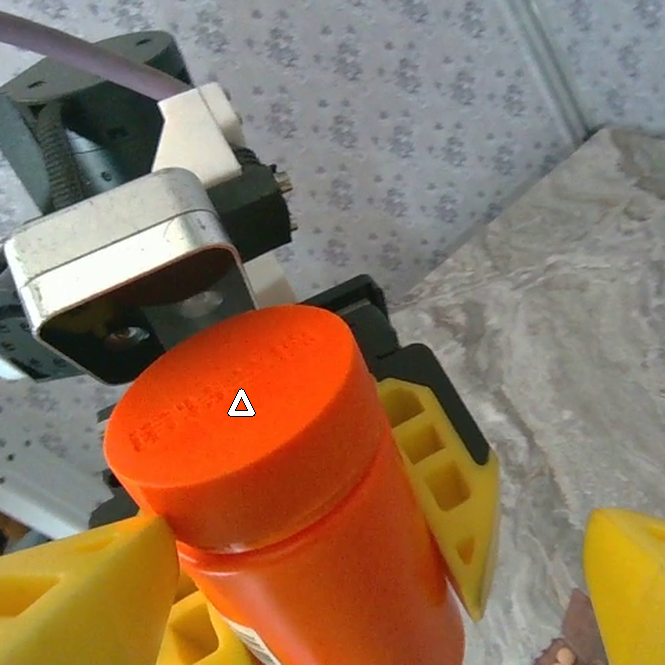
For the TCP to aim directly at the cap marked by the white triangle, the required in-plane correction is 1 in to the left and 1 in up.
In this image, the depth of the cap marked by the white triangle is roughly 4 in.
